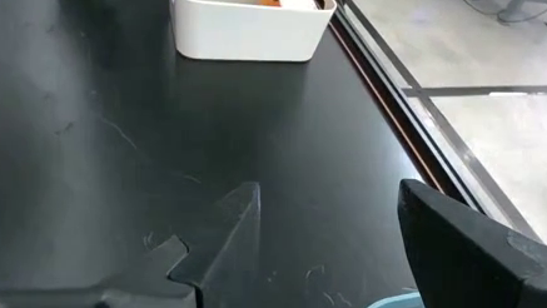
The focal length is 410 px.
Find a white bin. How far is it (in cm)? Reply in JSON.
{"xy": [228, 28], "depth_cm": 46.3}
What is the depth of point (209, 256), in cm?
6.6
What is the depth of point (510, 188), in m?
1.781
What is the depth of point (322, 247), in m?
0.351
